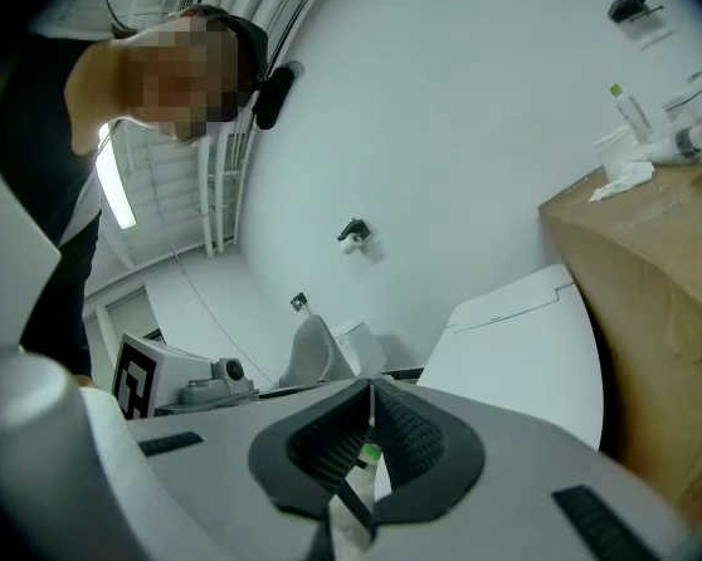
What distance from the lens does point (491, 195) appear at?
0.58m

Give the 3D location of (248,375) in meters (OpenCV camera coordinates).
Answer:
(-1.430, 1.284, 2.298)

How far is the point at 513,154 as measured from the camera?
1.525 feet

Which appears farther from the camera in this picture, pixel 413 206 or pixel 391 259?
pixel 391 259

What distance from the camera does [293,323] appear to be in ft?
8.00

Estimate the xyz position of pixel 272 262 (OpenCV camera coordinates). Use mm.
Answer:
(-924, -215, 2163)

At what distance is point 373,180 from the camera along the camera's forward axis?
92.1cm

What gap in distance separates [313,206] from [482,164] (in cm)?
107.4

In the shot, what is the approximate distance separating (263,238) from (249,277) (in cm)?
101.9

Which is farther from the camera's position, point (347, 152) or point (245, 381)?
point (347, 152)

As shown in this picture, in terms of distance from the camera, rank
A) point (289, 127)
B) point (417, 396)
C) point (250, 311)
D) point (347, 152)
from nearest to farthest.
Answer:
1. point (417, 396)
2. point (347, 152)
3. point (289, 127)
4. point (250, 311)

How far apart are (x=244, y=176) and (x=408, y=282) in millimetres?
2067

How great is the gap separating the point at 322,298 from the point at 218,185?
5.461 ft

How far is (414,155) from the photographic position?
2.385 ft

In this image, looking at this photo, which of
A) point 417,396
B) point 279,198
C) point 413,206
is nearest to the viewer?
point 417,396

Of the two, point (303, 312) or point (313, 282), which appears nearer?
point (313, 282)

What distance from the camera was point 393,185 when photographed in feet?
2.82

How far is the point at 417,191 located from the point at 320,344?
30.28 inches

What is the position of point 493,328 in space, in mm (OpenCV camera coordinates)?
(353, 120, 385)

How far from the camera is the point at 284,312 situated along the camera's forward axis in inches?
98.19

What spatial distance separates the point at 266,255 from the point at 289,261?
58.2 centimetres

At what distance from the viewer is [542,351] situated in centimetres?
22.3

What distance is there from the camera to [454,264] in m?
0.80
